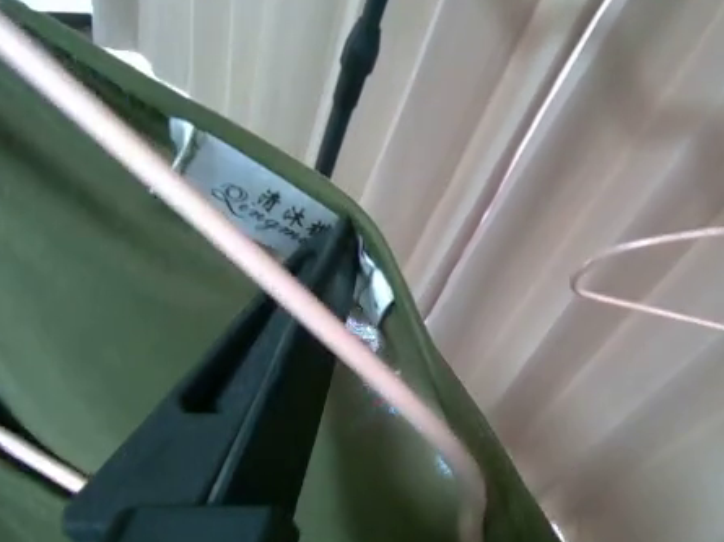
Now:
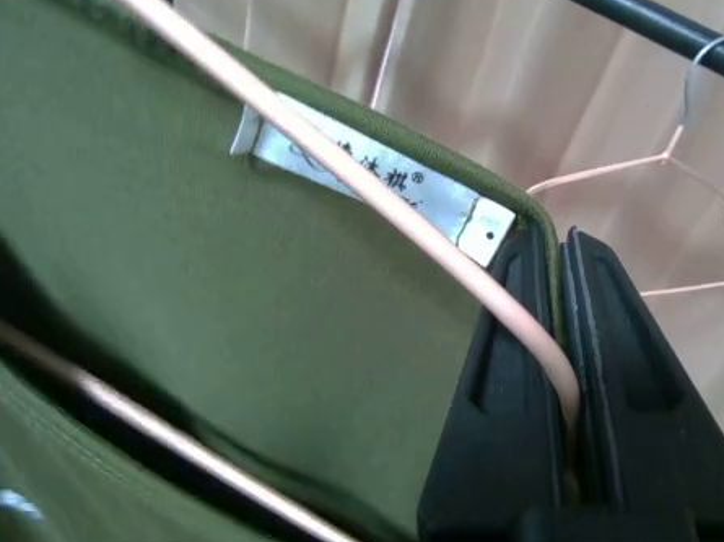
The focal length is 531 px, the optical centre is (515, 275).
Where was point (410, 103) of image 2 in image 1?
[607, 80]
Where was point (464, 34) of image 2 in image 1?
[692, 12]
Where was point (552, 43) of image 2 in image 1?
out of view
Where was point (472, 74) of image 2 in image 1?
[687, 58]
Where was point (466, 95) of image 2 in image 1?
[672, 80]
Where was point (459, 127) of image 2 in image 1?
[653, 114]
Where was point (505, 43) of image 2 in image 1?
out of view
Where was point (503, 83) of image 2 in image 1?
[719, 75]
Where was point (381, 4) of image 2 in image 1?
out of view
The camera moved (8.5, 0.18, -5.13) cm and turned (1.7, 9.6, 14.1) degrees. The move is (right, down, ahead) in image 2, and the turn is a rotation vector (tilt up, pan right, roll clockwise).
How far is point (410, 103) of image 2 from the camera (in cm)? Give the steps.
In image 1: (607, 80)
Lens distortion: small
With the camera's turn undone = (607, 80) rotated by (-1.7, -9.6, -14.1) degrees = (470, 94)
Disparity in x = 470 - 410 = 60 px
Pixels from centre = 470 - 515 = -45 px
Depth = (focal length · move right - pixels from centre · move ahead) / disparity = (531 · 8.5 - (-45) · (-5.13)) / 60 = (4513.5 - 230.85) / 60 = 4282.65 / 60 = 71.4 cm
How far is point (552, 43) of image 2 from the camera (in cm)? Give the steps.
In image 1: out of view, so can't triangulate
Depth ≈ 63.1 cm
